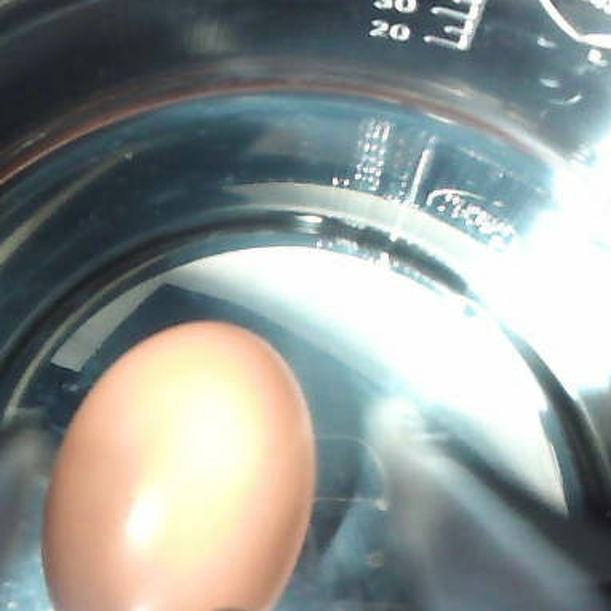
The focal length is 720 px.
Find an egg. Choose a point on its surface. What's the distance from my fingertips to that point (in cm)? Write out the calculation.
Where the fingertips would meet: pixel (216, 429), depth ≈ 13.4 cm
Egg: pixel (178, 491), depth ≈ 10.1 cm
Forward = object depth − fingertip depth = 10.1 − 13.4 = -3.3 cm
Right of the fingertips ≈ -0.5 cm
Down from the fingertips ≈ 0.2 cm
Total distance = √(forward² + right² + down²) = √((-3.3)² + (-0.5)² + 0.2²) = 3.3 cm
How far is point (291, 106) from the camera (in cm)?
13.9
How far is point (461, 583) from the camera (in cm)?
10.7
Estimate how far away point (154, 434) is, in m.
0.10
